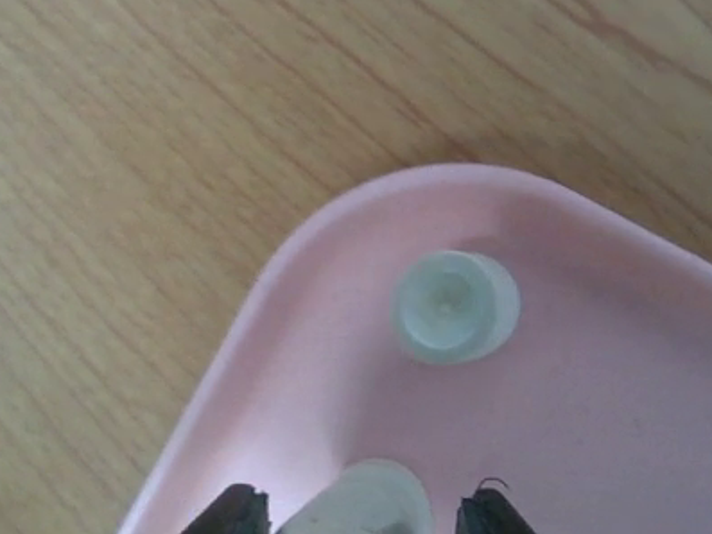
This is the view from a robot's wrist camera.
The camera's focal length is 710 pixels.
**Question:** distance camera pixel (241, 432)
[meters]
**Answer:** 0.117

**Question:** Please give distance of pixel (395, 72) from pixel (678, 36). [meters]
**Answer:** 0.045

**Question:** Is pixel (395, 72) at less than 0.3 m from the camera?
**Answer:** Yes

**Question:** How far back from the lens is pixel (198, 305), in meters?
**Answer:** 0.126

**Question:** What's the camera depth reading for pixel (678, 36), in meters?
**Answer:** 0.108

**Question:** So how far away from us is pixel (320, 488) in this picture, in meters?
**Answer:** 0.116

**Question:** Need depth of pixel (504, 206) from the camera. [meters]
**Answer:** 0.103

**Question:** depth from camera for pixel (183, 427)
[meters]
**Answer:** 0.111

